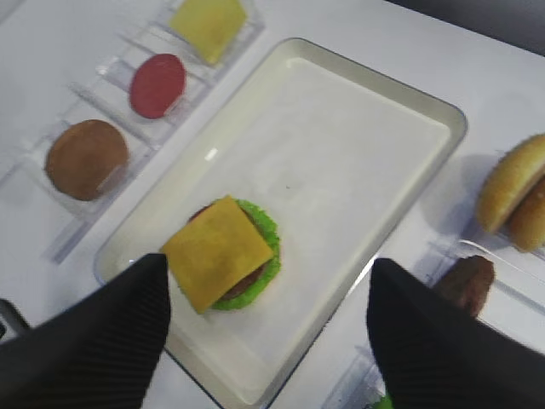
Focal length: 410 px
(1) In the wrist camera, up or down from the end effector centerline, how far is the meat patty at 464,285? Don't use digits.
Solution: Four inches down
(2) Left/right offset of the bun at 521,168 with respect to the end effector? Don't use digits.
Solution: Seven inches right
(3) Are you pointing at the cheese at 220,247 closely enough that the miss is under 2 inches?
Solution: No
(4) Is the meat patty at 464,285 on the gripper's right or left side?
Solution: Right
